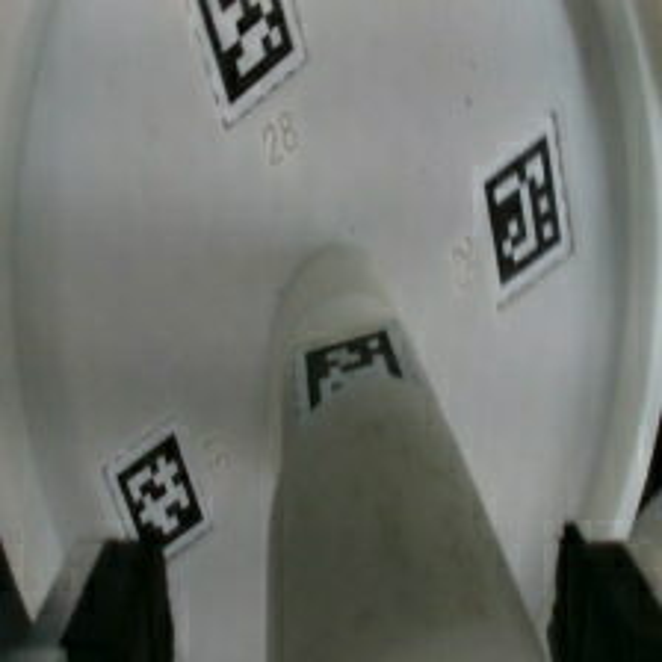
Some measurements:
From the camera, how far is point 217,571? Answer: About 15.9 cm
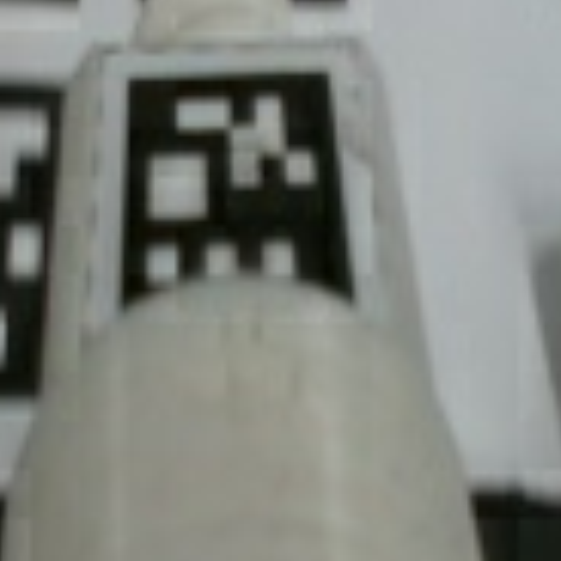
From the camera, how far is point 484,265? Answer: About 20.1 cm
